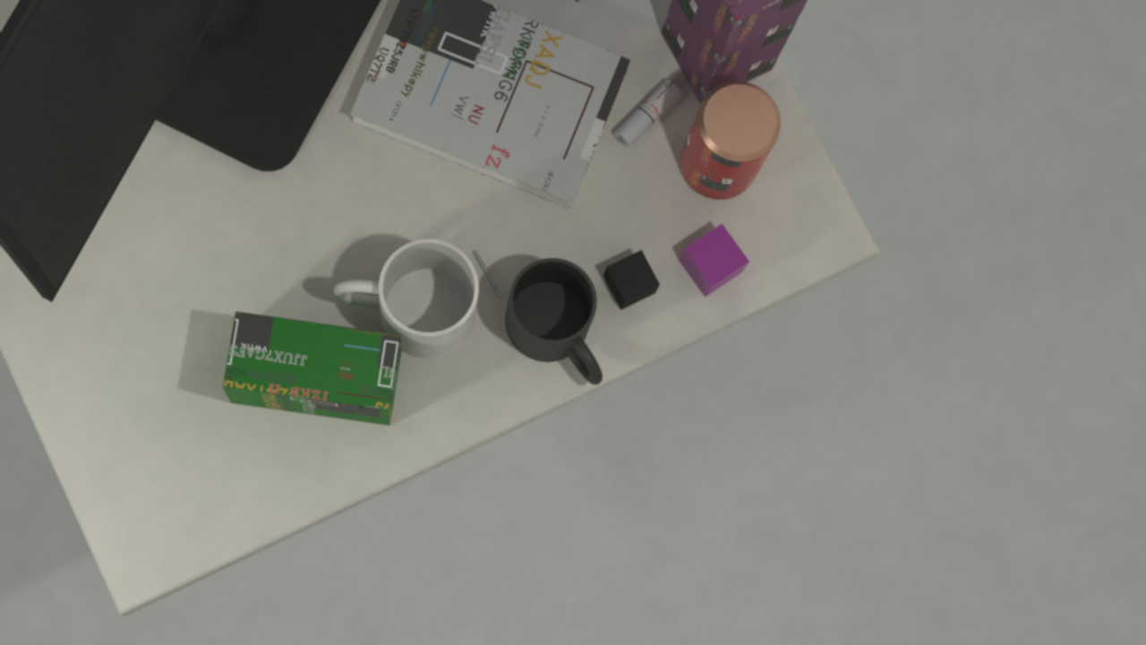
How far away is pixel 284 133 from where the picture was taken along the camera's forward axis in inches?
67.36

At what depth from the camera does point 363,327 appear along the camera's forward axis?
1.692m

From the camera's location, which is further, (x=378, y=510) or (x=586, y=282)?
(x=378, y=510)

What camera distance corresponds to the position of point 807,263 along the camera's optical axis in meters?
1.731

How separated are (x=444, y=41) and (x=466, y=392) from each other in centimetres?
29.5

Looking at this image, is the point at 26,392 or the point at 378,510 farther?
the point at 378,510

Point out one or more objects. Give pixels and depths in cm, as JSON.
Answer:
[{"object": "battery", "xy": [647, 113], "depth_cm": 172.9}, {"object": "mug", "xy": [422, 296], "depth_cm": 169.7}]

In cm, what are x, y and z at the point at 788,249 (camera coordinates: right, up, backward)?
(18.1, 6.1, -173.3)

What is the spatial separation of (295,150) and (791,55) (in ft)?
3.340

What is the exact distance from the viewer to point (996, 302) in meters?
2.528

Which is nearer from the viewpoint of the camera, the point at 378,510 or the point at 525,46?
the point at 525,46

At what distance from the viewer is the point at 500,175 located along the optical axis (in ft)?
5.620

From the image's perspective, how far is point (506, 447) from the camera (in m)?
2.446

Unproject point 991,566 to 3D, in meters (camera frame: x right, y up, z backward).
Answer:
(0.498, -0.290, -2.459)

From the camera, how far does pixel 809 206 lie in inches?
68.58

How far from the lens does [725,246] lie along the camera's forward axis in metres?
1.689

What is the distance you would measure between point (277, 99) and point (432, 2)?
153 millimetres

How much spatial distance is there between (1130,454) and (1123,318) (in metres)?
0.168
